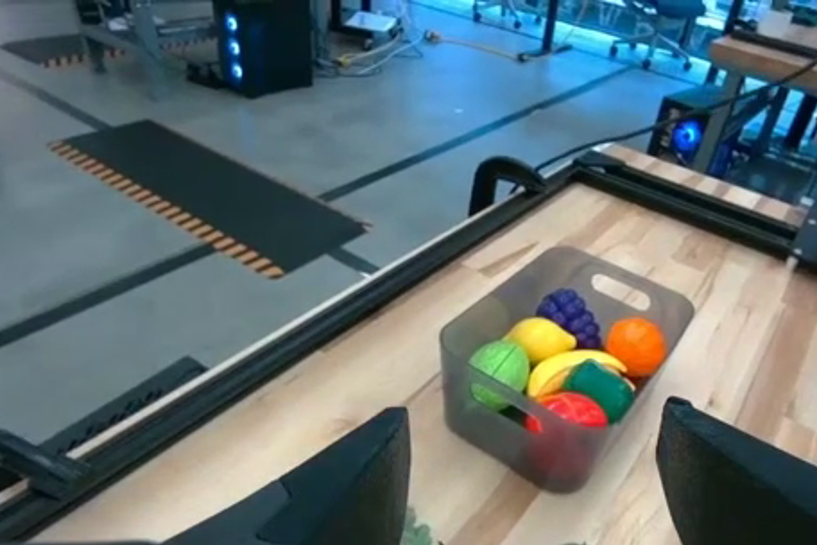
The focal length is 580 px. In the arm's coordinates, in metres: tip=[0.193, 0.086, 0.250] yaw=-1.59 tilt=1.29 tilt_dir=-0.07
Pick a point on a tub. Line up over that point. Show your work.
Tub: pixel (565, 366)
Going straight down, the gripper lands: below the image
Error right in the image ≈ 0.095 m
Error up in the image ≈ 0.283 m
Image right, in the arm's axes = (cos(yaw), sin(yaw)) = (cos(-1.59), sin(-1.59)) = (-0.019, -1.000)
Image up, in the arm's axes = (-sin(yaw), cos(yaw)) = (1.000, -0.019)
Move = error right · image right + error up · image up = 0.095 · (-0.019, -1.000) + 0.283 · (1.000, -0.019) = (0.281, -0.100) m
Goal = tip + move = (0.193, 0.086) + (0.281, -0.100) = (0.474, -0.014) m
Distance to move = √(0.281² + (-0.100)²) = 0.298 m
Lined up before the move (within 0.02 m)? 0.298 ≥ 0.02, so no
